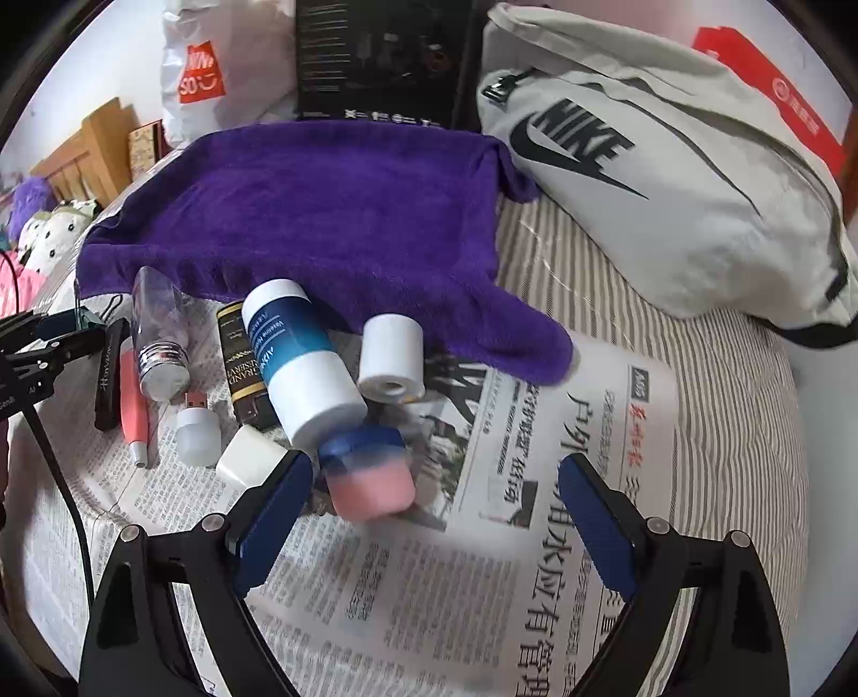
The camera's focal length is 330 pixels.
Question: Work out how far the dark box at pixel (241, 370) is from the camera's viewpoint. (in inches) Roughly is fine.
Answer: 6in

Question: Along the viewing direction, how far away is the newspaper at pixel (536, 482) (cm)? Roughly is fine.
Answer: 14cm

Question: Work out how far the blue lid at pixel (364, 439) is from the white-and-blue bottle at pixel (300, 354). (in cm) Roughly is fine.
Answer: 4cm

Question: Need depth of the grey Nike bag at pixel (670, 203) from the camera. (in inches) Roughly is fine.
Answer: 6in

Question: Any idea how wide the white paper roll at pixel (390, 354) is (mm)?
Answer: 27mm

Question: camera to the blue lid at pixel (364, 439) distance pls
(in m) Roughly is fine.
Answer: 0.12m

